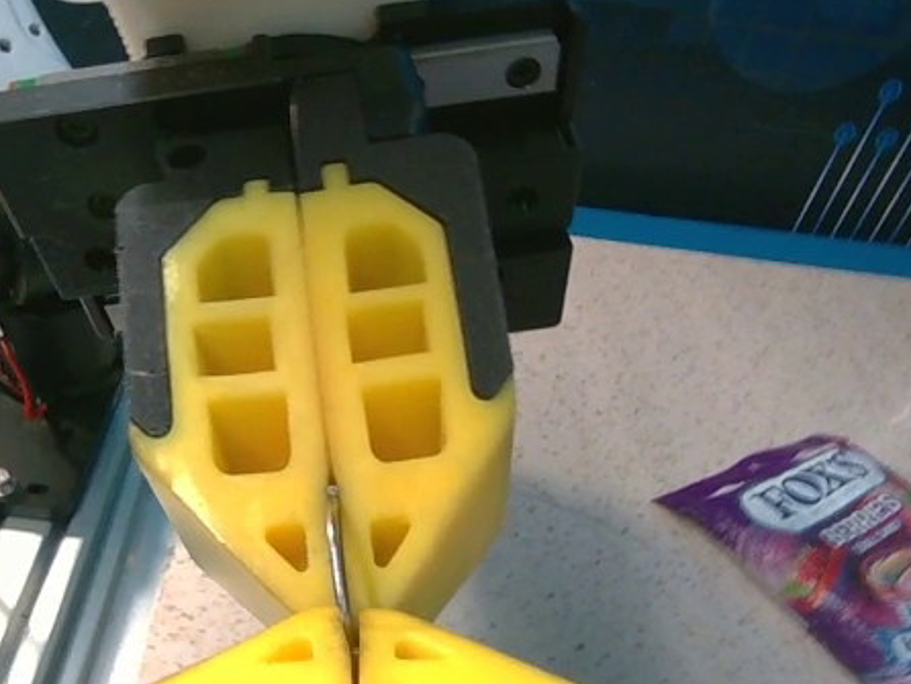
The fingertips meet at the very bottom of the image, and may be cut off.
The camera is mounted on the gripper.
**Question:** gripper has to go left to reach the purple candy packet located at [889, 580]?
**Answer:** No

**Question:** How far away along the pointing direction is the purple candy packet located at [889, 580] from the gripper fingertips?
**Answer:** Close to 8.6 in.

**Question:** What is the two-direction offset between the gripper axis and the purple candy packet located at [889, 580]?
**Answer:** It's 10.0 in to the right and 7.4 in down in the gripper's frame.

